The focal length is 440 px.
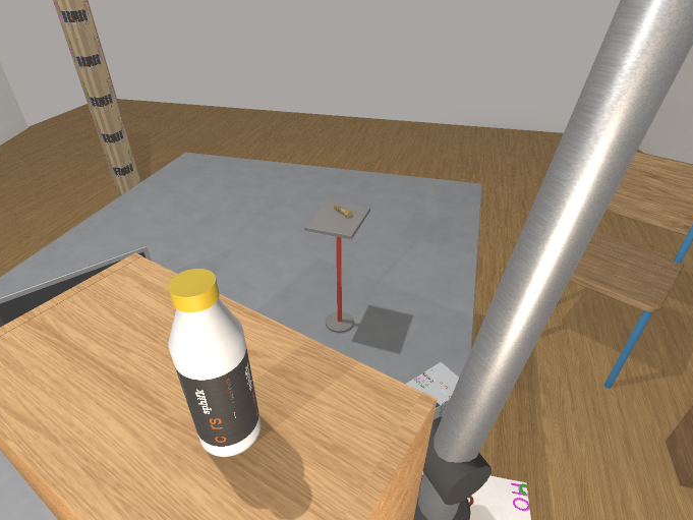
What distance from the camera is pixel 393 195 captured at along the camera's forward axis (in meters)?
1.449

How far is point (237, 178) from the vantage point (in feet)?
5.119

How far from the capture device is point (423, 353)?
0.883 m

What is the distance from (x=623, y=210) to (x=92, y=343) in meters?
2.098

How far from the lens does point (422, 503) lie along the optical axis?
584mm

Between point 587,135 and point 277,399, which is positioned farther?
point 277,399

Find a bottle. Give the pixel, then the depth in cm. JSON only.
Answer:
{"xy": [213, 364], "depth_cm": 29.1}

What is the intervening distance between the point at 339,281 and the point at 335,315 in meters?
0.113

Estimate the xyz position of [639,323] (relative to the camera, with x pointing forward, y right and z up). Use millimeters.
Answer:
(1695, 1105, -240)

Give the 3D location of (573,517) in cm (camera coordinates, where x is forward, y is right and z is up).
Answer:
(146.2, 75.1, -85.5)

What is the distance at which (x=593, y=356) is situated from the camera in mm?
2049

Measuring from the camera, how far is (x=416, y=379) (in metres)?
0.733

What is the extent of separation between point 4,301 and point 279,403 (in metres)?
0.615

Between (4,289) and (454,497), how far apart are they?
1114 millimetres

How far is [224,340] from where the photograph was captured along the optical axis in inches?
11.53

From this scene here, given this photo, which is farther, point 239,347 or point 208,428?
point 208,428

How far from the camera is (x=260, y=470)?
13.49 inches

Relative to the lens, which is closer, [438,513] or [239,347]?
[239,347]
